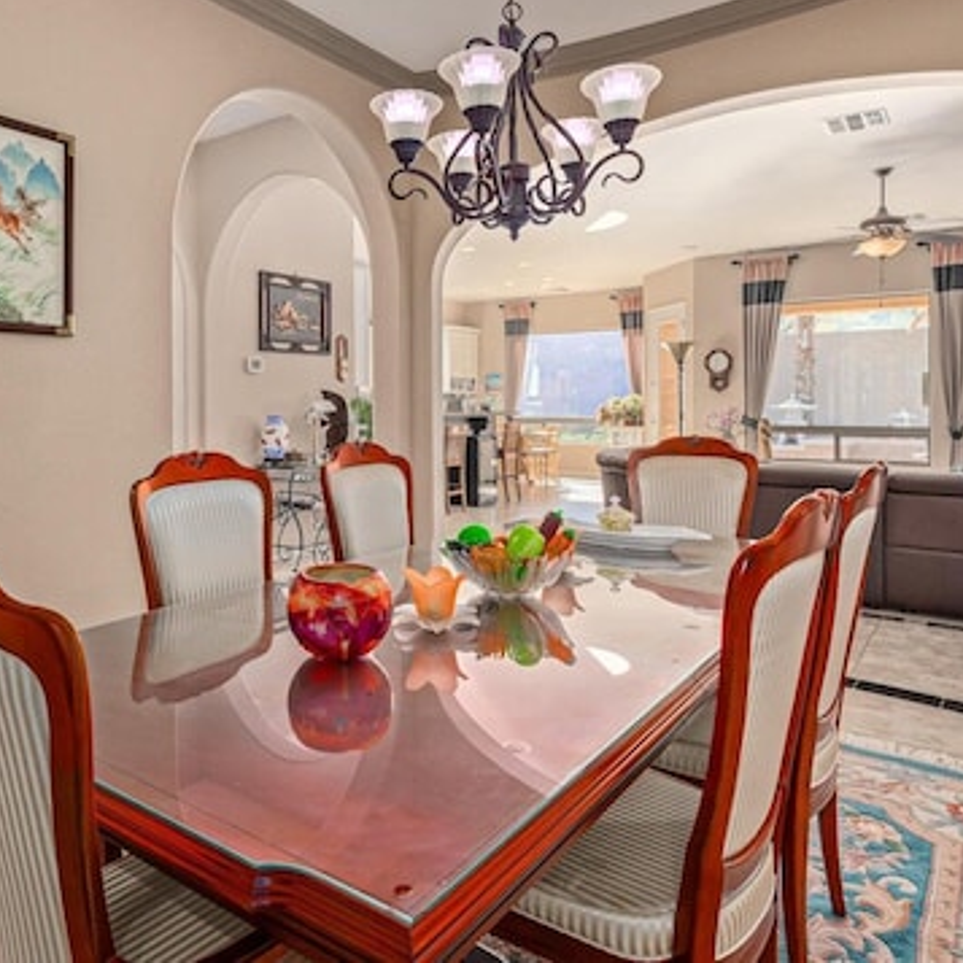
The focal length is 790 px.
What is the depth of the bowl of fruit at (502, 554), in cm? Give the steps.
Opposite edges: (446, 554), (575, 535)
Physical size ≈ 28.0 cm
Size in the image = √((575 - 446)² + (554 - 535)²) = 130 px
Distance from the camera = focal length × physical size / size in the image = 790 × 28.0 / 130 = 170.2 cm
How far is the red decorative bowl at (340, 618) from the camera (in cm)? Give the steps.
Opposite edges: (285, 611), (393, 611)
Physical size ≈ 18.4 cm
Size in the image = 393 - 285 = 108 px
Distance from the camera = focal length × physical size / size in the image = 790 × 18.4 / 108 = 134.6 cm
